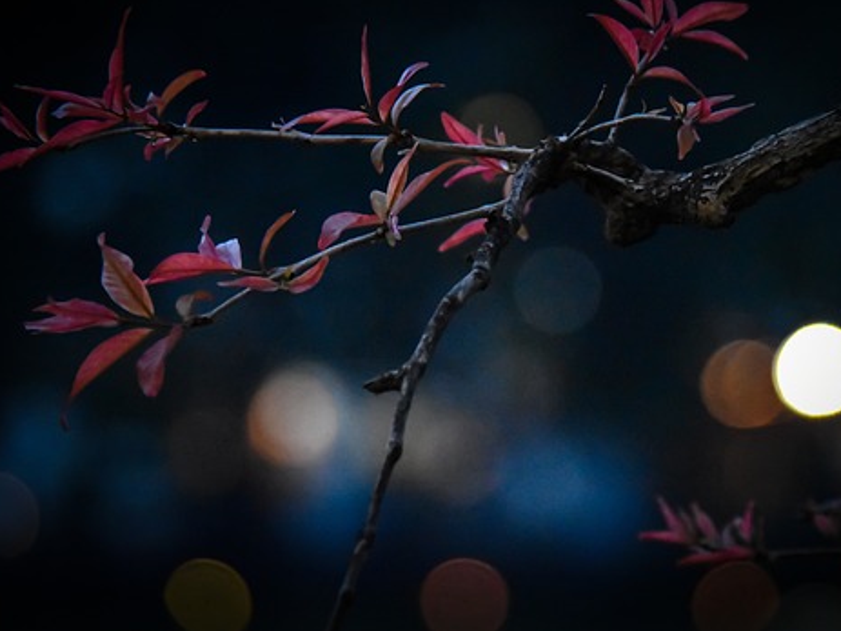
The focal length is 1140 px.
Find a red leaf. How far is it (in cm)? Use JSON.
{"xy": [117, 71], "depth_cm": 41.2}
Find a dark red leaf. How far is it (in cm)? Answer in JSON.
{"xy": [73, 317], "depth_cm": 37.9}
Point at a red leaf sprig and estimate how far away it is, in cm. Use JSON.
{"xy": [142, 302], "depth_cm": 37.8}
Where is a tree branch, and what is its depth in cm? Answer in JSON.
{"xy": [807, 144], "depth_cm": 45.9}
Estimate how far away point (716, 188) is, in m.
0.47
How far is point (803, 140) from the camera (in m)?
0.46
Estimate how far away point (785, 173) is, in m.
0.46
